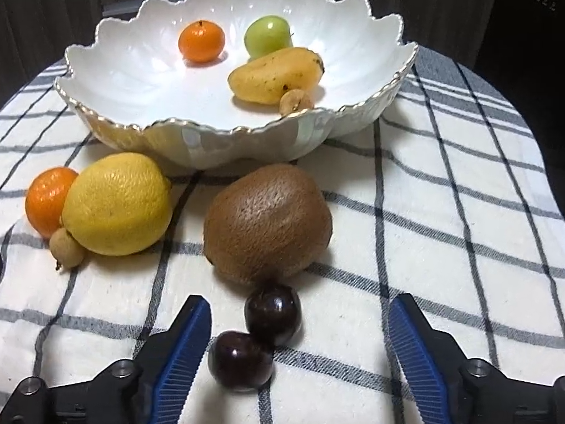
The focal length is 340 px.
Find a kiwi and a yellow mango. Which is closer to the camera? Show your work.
Kiwi: at (267, 223), depth ≈ 14.7 cm
Yellow mango: at (274, 83), depth ≈ 24.2 cm
Compare the depths: 14.7 < 24.2
Closer to the camera: kiwi
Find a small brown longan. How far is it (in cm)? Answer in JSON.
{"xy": [295, 100], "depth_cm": 23.4}
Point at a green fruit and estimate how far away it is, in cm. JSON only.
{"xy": [267, 35], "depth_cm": 27.9}
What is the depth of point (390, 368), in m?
0.146
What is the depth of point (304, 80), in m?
0.248
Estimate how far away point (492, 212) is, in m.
0.215
